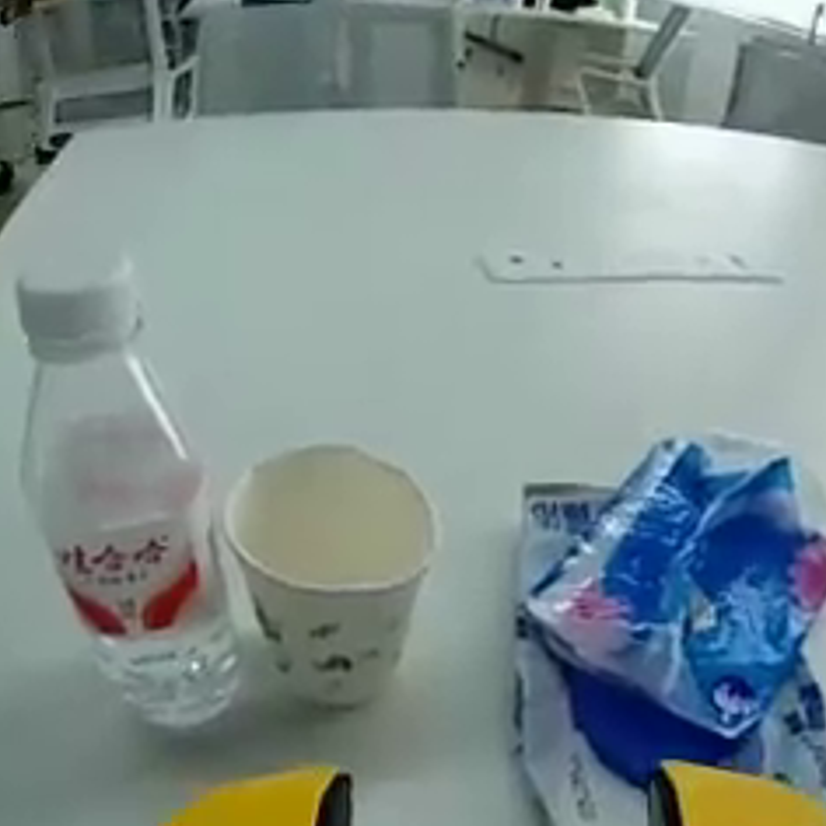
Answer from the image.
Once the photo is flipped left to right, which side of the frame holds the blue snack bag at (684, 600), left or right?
Left.
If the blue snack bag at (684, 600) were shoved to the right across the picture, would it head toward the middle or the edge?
The edge.
